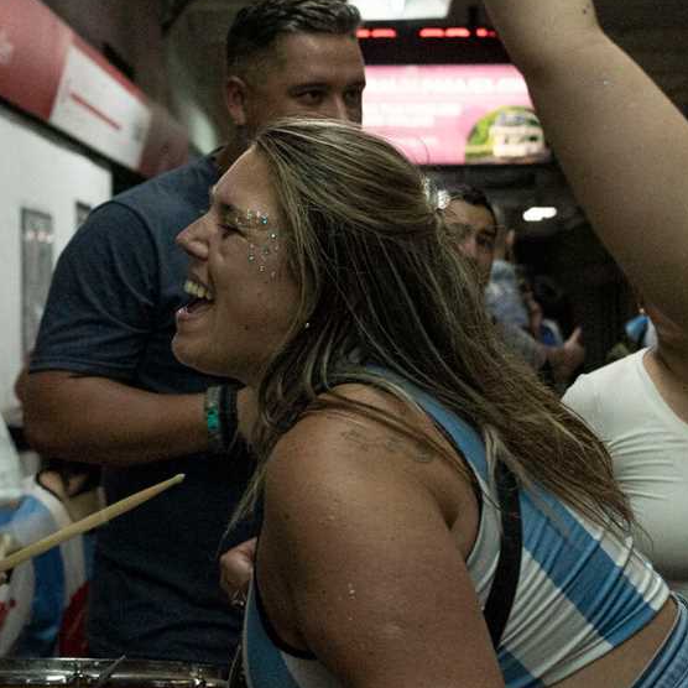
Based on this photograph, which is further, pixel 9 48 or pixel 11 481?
pixel 9 48

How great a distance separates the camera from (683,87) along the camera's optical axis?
56.0ft

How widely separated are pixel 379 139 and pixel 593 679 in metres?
0.66

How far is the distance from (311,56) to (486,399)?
1.24 meters

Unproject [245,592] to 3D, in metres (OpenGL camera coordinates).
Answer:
(-0.13, -0.33, -2.30)

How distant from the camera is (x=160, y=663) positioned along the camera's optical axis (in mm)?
2209

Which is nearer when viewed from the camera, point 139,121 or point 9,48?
point 9,48

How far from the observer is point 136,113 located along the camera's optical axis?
10049 mm

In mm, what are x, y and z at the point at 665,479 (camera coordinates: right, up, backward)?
(541, -227, -2883)

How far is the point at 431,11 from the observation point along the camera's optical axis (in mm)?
9173

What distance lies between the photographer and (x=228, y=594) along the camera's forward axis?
94.8 inches

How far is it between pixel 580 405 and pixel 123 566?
91 cm

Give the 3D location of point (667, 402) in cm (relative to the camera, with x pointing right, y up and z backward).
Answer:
(57, -10, -298)

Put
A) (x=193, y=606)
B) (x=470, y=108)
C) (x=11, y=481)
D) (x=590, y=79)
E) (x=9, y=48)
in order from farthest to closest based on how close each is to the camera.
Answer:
(x=470, y=108) → (x=9, y=48) → (x=193, y=606) → (x=11, y=481) → (x=590, y=79)

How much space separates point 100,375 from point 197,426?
0.22 meters

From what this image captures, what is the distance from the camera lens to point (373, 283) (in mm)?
1816

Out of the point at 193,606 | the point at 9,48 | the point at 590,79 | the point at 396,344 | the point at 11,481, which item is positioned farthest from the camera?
the point at 9,48

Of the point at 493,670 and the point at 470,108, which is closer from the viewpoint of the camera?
the point at 493,670

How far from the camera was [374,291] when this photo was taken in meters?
1.81

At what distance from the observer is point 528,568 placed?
1670 mm

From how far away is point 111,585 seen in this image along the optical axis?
2.85 m

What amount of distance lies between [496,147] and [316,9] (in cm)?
644

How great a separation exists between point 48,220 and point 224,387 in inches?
222
